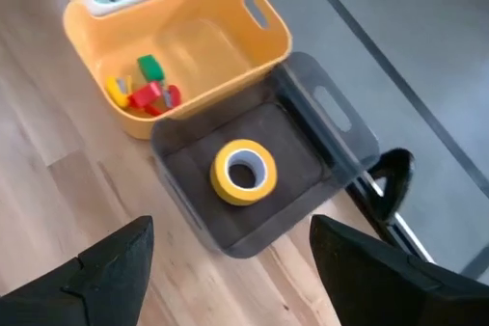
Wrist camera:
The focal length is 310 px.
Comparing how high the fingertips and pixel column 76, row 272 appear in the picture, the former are higher.
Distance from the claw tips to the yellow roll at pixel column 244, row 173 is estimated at 22 cm.
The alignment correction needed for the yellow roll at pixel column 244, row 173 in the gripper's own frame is 3 cm right and 6 cm down.
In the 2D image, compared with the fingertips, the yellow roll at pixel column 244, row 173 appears higher.
